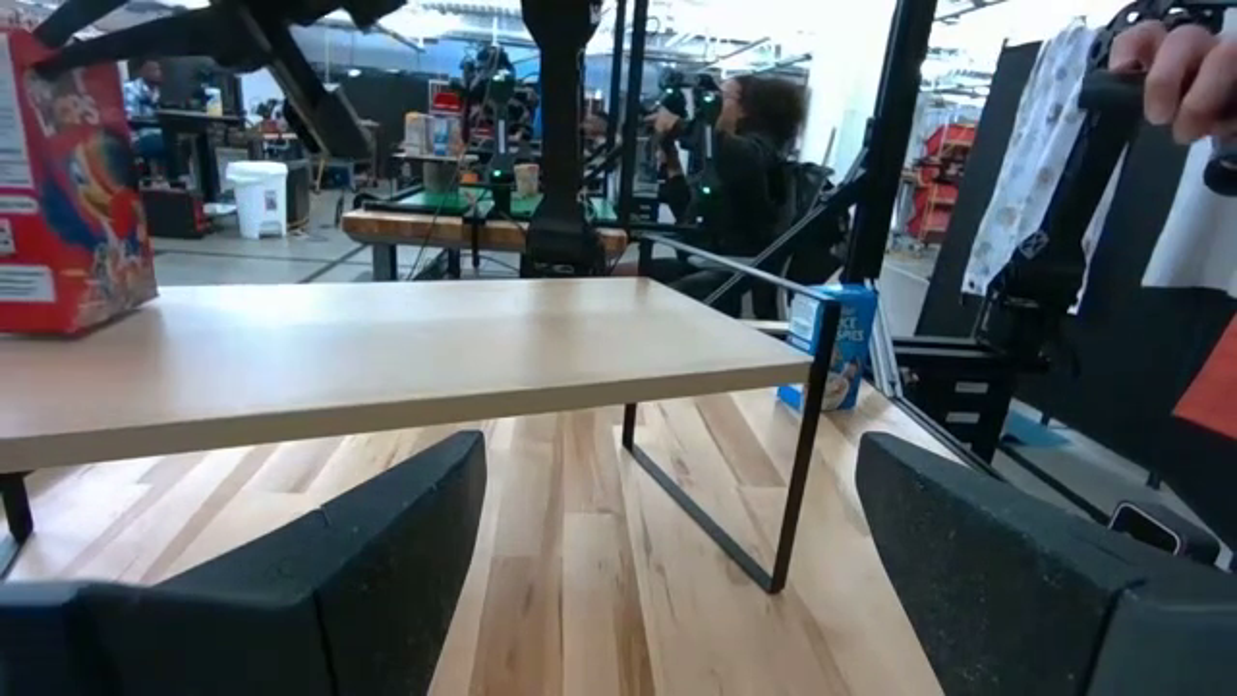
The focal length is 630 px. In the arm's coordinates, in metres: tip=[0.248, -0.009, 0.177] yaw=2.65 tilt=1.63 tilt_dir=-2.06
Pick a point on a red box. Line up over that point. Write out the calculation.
Red box: pixel (74, 242)
Spot straight below the gripper: below the picture
Gap right in the picture ≈ -0.256 m
Gap up in the picture ≈ 0.179 m
Picture right, in the arm's axes = (cos(yaw), sin(yaw)) = (cos(2.65), sin(2.65)) = (-0.882, 0.472)
Picture up, in the arm's axes = (-sin(yaw), cos(yaw)) = (-0.472, -0.882)
Move = gap right × picture right + gap up × picture up = -0.256 × (-0.882, 0.472) + 0.179 × (-0.472, -0.882) = (0.141, -0.279) m
Goal = tip + move = (0.248, -0.009) + (0.141, -0.279) = (0.389, -0.288) m
Distance to move = √(0.141² + (-0.279)²) = 0.313 m
Lined up to begin with (within 0.02 m)? 0.313 ≥ 0.02, so no
